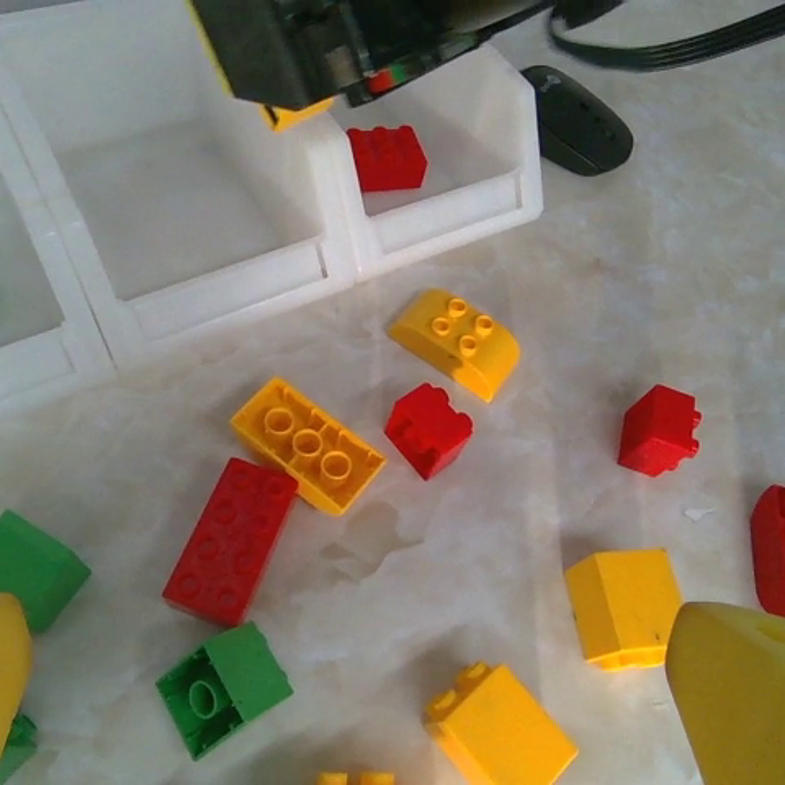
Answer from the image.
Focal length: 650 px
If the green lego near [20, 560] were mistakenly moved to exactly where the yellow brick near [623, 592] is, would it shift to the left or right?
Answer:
right
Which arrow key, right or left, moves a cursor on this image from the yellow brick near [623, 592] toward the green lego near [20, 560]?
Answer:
left
